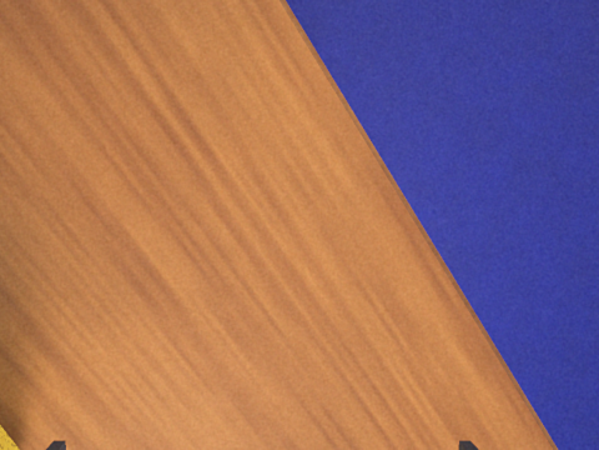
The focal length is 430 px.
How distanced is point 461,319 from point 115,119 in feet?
0.408

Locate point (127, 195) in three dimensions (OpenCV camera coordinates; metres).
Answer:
(-0.050, -0.009, 0.124)

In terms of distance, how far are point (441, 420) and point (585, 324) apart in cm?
99.2

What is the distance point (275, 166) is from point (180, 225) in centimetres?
3.3

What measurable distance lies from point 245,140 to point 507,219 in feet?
2.870

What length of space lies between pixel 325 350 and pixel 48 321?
3.44 inches

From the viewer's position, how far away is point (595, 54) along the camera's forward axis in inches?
33.24

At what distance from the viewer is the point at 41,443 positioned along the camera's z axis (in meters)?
0.136

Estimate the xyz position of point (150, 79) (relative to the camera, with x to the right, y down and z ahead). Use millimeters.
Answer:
(-42, -41, 118)

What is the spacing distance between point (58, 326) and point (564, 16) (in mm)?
976

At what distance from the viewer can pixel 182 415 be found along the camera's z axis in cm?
14.0

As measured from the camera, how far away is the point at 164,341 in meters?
0.134

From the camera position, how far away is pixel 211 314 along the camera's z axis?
0.135 m

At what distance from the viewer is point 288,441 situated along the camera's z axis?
14.8cm

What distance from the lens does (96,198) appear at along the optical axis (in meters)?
0.123

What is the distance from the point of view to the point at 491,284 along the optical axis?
0.915m

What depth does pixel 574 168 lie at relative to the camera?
2.906 feet

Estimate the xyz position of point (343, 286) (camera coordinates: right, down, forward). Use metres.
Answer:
(0.014, 0.020, 0.139)
